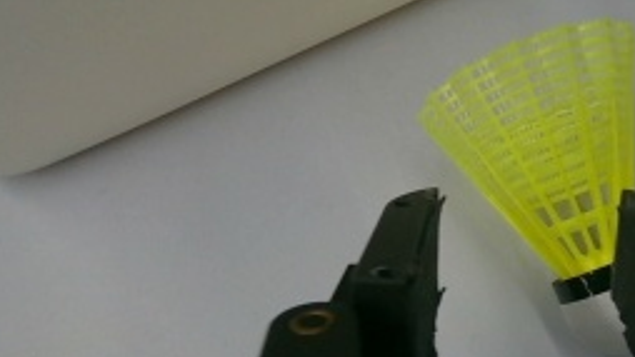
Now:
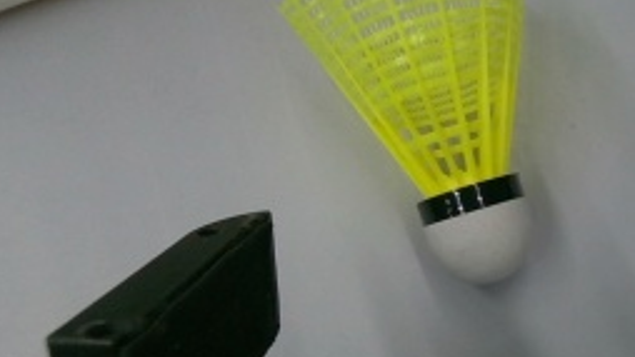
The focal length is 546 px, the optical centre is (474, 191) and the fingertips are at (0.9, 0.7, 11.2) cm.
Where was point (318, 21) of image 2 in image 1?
[464, 125]
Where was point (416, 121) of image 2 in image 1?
[558, 208]
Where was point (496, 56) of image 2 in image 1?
[624, 145]
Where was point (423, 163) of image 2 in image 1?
[563, 246]
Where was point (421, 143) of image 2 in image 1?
[562, 228]
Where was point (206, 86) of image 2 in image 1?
[328, 181]
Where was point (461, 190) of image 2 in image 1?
[596, 272]
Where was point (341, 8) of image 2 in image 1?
[490, 114]
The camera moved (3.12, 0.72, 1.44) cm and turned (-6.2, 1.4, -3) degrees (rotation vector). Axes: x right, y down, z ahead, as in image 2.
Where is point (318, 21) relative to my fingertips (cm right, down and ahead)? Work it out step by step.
Match in image 1: (464, 125)
Lens distortion: small
With the camera's turn undone = (464, 125) rotated by (6.2, -1.4, 3) degrees = (455, 63)
Shift in x = 455 - 318 = 137 px
Pixels from centre = 455 - 474 = -19 px
Depth = (focal length × move right - pixels from centre × move ahead) / shift = (546 × 3.12 - (-19) × 1.44) / 137 = (1703.52 - (-27.36)) / 137 = 1730.88 / 137 = 12.6 cm
Right of the camera = (x - centre x) × depth / focal length = (318 - 474) × 12.6 / 546 = -3.6 cm
Down from the camera = (y - centre y) × depth / focal length = (21 - 191) × 12.6 / 546 = -3.9 cm
Offset = (right, down, depth) - fingertips = (-3.6, -3.9, 12.6) - (0.9, 0.7, 11.2) = (-4.5, -4.6, 1.4) cm
Between the fingers? no
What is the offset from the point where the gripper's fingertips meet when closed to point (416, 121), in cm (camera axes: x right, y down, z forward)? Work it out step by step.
Match in image 1: (558, 208)
Lens distortion: small
With the camera's turn undone = (558, 208) rotated by (6.2, -1.4, 3) degrees = (545, 153)
Shift in x = 545 - 416 = 129 px
Pixels from centre = 545 - 474 = 71 px
Depth = (focal length × move right - pixels from centre × move ahead) / shift = (546 × 3.12 - 71 × 1.44) / 129 = (1703.52 - 102.24) / 129 = 1601.28 / 129 = 12.4 cm
Right of the camera = (x - centre x) × depth / focal length = (416 - 474) × 12.4 / 546 = -1.3 cm
Down from the camera = (y - centre y) × depth / focal length = (121 - 191) × 12.4 / 546 = -1.6 cm
Offset = (right, down, depth) - fingertips = (-1.3, -1.6, 12.4) - (0.9, 0.7, 11.2) = (-2.2, -2.3, 1.2) cm
Between the fingers? no
